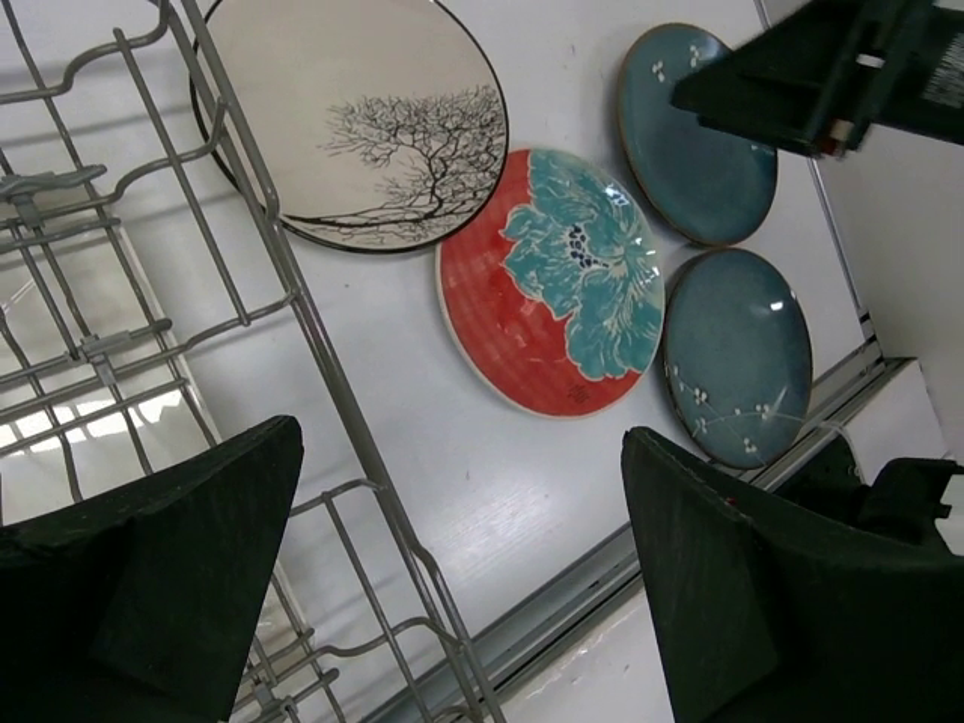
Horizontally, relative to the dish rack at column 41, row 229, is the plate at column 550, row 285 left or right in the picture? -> right
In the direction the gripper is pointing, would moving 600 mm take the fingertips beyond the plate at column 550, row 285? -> yes
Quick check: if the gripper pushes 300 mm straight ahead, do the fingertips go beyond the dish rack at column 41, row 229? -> yes
